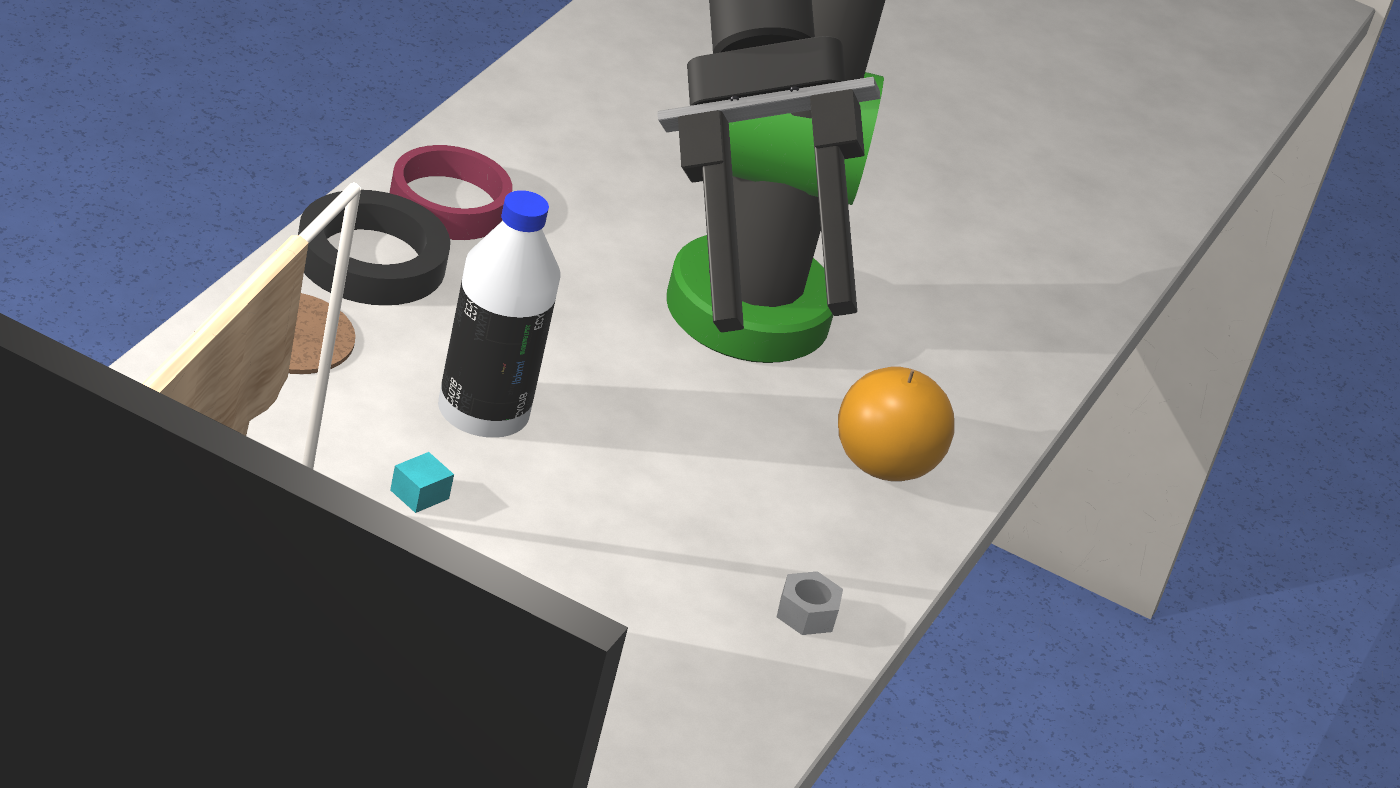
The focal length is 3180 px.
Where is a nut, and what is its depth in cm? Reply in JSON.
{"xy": [809, 603], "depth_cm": 210.2}
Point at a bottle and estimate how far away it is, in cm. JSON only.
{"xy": [501, 323], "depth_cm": 214.5}
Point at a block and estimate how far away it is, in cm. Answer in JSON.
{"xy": [422, 482], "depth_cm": 211.7}
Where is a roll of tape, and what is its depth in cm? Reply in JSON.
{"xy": [381, 277], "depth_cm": 228.6}
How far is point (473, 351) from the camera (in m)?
2.165
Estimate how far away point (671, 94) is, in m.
2.610
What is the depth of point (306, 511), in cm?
141.0
